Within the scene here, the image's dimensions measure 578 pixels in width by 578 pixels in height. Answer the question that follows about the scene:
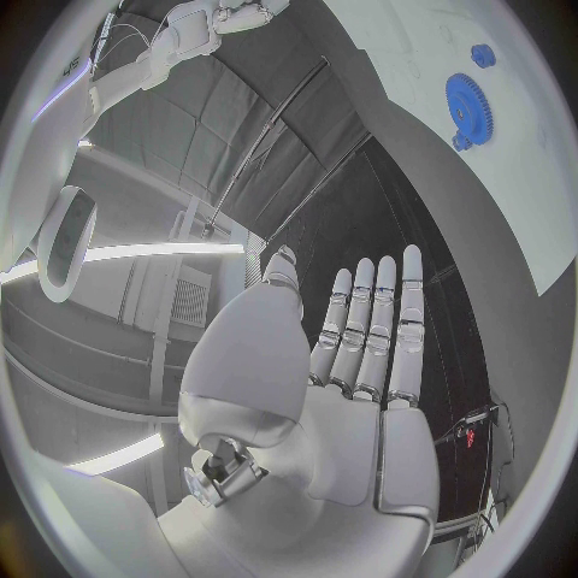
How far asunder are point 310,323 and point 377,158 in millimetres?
869

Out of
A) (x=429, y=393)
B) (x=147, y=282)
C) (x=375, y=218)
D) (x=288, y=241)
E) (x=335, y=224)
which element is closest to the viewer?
(x=429, y=393)

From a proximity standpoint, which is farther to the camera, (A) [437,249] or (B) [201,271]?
(B) [201,271]

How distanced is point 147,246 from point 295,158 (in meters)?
1.366

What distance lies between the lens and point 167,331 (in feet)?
4.600

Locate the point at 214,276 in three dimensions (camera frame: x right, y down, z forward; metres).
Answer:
(-0.964, -0.144, 1.920)

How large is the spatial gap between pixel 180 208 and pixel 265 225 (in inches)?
69.13

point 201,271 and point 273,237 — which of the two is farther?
point 201,271

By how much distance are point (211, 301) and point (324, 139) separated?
1731mm

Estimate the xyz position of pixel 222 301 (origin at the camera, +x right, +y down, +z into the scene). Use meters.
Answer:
(-0.831, 0.103, 1.849)

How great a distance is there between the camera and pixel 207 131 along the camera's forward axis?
0.653 m

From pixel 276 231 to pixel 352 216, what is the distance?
2.093 feet

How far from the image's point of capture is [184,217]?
195.0 cm

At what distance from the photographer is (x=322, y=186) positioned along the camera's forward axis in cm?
101.6

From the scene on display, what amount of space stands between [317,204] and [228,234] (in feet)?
4.772

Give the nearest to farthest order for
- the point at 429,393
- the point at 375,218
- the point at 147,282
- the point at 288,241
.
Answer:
1. the point at 429,393
2. the point at 375,218
3. the point at 288,241
4. the point at 147,282

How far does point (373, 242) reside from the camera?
736 mm

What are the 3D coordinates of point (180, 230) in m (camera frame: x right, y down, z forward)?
(-1.573, -0.676, 1.933)

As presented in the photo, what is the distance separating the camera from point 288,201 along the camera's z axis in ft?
3.722

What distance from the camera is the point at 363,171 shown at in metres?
0.811

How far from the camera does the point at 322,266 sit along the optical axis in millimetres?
924

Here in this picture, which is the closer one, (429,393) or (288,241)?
(429,393)

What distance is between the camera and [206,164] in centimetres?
78.1
